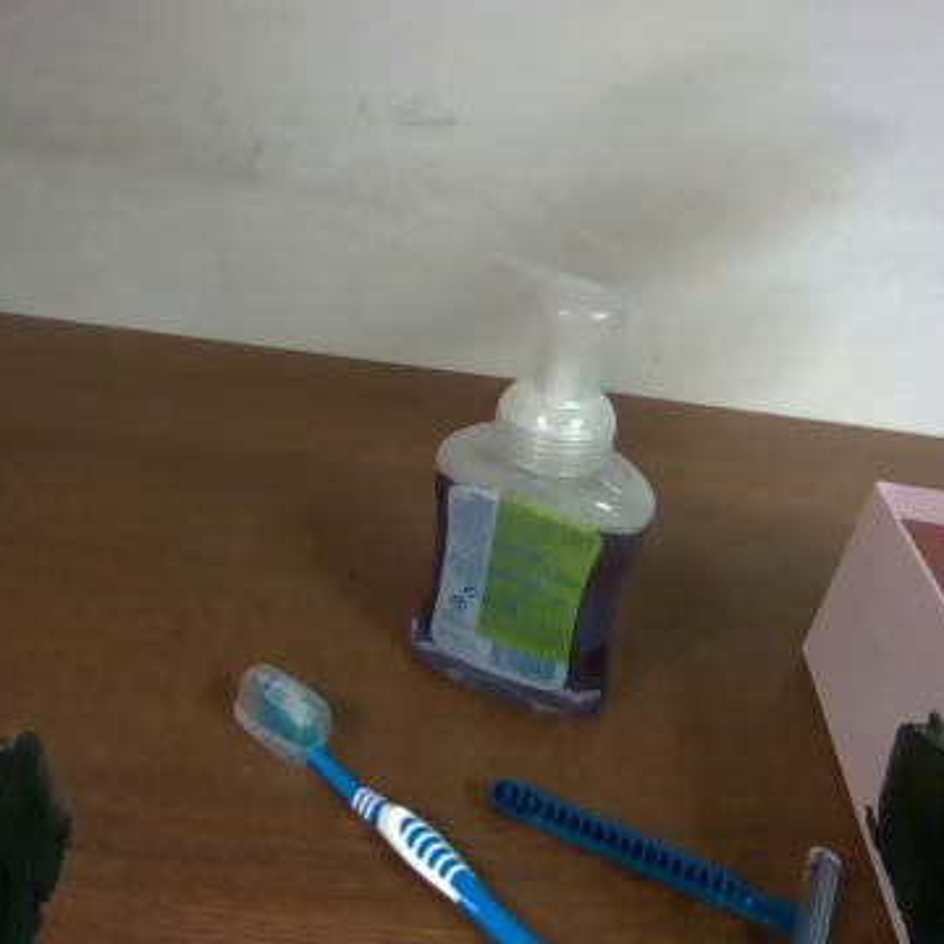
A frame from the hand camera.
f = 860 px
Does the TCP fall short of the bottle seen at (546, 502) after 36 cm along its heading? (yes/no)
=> no
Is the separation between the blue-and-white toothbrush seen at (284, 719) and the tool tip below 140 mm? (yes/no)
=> no
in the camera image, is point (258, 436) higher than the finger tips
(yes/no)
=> yes
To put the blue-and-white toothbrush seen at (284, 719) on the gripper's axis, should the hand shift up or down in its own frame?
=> down
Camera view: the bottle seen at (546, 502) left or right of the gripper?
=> right
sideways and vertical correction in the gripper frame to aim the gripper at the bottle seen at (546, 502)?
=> 2.4 cm right / 6.4 cm down
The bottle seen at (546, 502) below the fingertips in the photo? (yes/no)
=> no
